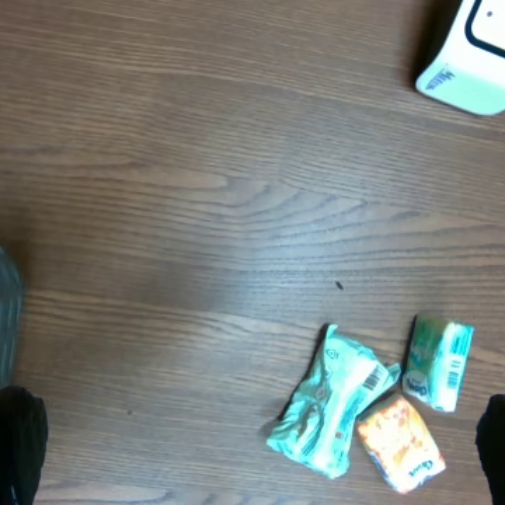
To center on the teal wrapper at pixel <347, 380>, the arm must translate right.
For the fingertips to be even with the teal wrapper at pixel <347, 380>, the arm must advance 236 mm.
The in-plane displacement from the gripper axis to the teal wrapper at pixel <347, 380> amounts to 77 mm right and 201 mm down.
